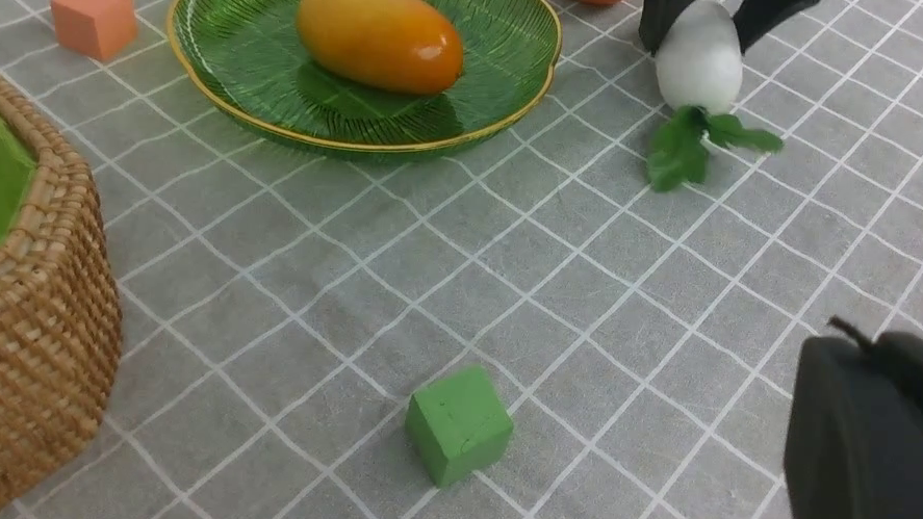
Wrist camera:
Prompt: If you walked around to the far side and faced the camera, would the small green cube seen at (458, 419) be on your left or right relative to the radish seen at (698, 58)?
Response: right

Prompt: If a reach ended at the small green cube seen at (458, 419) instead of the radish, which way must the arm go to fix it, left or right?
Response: right

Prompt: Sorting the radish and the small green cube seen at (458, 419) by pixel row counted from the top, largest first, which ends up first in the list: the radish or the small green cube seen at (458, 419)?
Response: the small green cube

